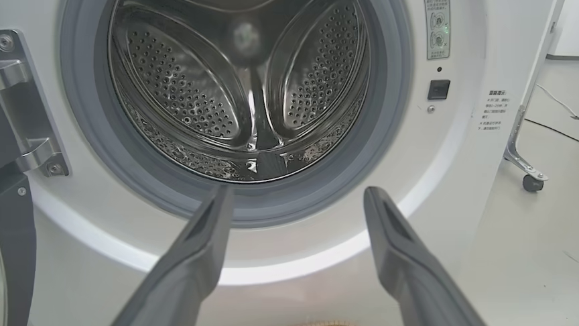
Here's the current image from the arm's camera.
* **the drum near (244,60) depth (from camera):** 347 millimetres
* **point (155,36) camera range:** 328 millimetres
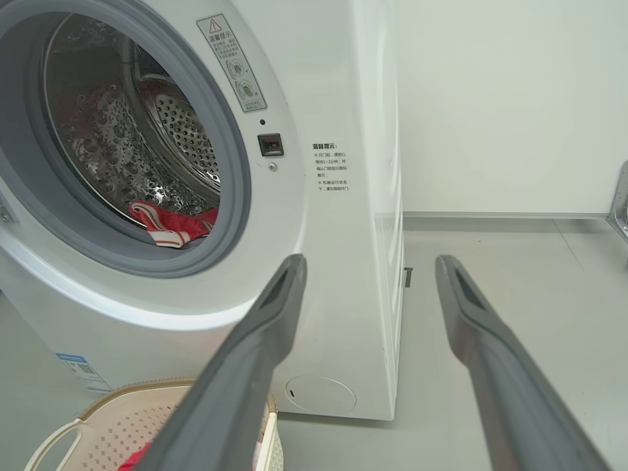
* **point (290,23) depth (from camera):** 266 millimetres
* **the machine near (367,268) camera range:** 349 millimetres
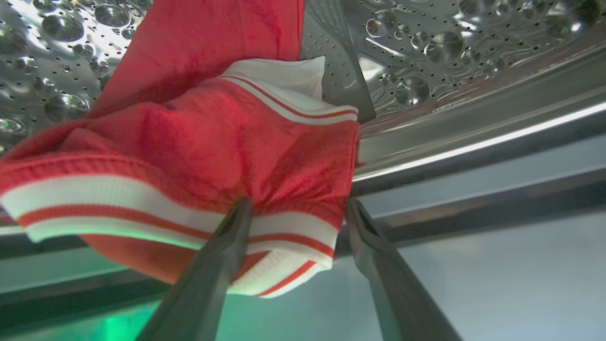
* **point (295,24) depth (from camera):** 197 millimetres
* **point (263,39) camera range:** 203 millimetres
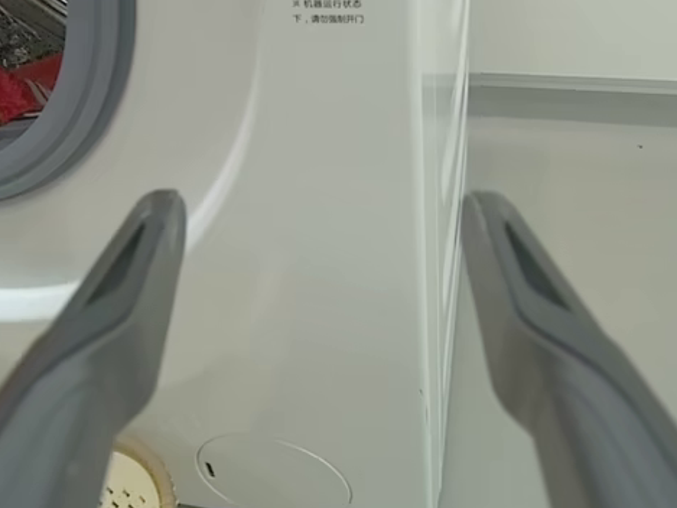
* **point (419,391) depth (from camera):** 411 millimetres
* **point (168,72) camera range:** 323 millimetres
